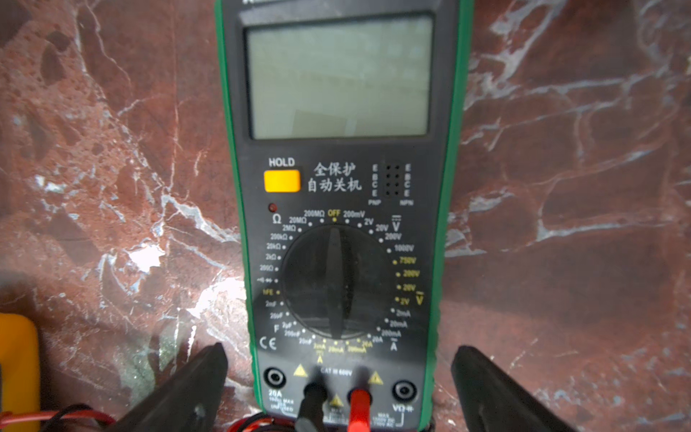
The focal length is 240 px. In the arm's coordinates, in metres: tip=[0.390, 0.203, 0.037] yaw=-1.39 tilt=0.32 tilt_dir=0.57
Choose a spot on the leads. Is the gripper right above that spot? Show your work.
Leads: at (358, 400)
Where the gripper would land: (340, 349)
Gap right in the picture ≈ 0.008 m
Gap up in the picture ≈ -0.020 m
Picture right, in the arm's axes = (cos(yaw), sin(yaw)) = (cos(-1.39), sin(-1.39)) = (0.180, -0.984)
Picture up, in the arm's axes = (-sin(yaw), cos(yaw)) = (0.984, 0.180)
Move = gap right × picture right + gap up × picture up = 0.008 × (0.180, -0.984) + (-0.020) × (0.984, 0.180) = (-0.018, -0.011) m
Target = tip + move = (0.390, 0.203) + (-0.018, -0.011) = (0.372, 0.192) m
Distance to move = √((-0.018)² + (-0.011)²) = 0.021 m
Lined up (within 0.02 m)? 0.021 ≥ 0.02, so no
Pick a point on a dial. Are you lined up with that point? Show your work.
Dial: at (336, 281)
Where the gripper would land: (340, 349)
Gap right in the picture ≈ -0.002 m
Gap up in the picture ≈ 0.028 m
Picture right, in the arm's axes = (cos(yaw), sin(yaw)) = (cos(-1.39), sin(-1.39)) = (0.180, -0.984)
Picture up, in the arm's axes = (-sin(yaw), cos(yaw)) = (0.984, 0.180)
Move = gap right × picture right + gap up × picture up = -0.002 × (0.180, -0.984) + 0.028 × (0.984, 0.180) = (0.027, 0.007) m
Target = tip + move = (0.390, 0.203) + (0.027, 0.007) = (0.417, 0.210) m
Distance to move = √(0.027² + 0.007²) = 0.028 m
Lined up (within 0.02 m)? 0.028 ≥ 0.02, so no
